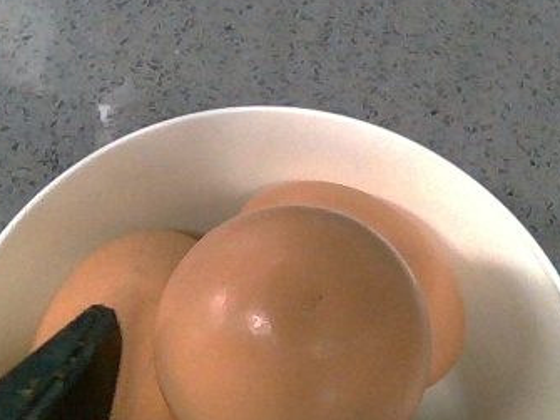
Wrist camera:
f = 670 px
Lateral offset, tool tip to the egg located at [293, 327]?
Left by 0.4 in
